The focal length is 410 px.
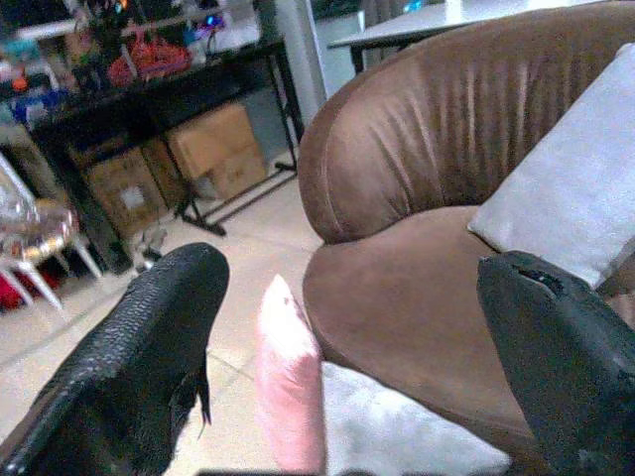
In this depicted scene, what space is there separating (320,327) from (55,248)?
4.212 ft

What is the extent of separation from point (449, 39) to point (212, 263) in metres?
0.957

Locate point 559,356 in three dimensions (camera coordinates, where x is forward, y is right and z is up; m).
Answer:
(0.070, 0.041, -0.021)

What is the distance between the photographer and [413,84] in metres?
0.885

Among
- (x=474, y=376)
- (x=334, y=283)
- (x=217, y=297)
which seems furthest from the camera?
(x=334, y=283)

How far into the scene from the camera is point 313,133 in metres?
0.863

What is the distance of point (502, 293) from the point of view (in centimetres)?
8.8

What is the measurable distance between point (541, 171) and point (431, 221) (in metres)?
0.286

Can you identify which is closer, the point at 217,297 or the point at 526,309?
the point at 526,309

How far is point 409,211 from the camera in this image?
37.05 inches

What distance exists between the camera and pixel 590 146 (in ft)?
1.937

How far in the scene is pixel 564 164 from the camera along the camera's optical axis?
1.999 feet

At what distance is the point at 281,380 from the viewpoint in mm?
733

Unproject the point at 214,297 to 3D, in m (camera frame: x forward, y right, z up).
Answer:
(0.098, -0.026, -0.015)

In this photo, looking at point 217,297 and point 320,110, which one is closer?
point 217,297

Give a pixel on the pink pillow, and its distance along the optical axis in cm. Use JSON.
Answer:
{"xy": [288, 382], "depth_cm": 72.7}

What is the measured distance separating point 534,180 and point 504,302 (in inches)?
24.99

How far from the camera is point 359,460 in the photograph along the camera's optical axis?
549 mm
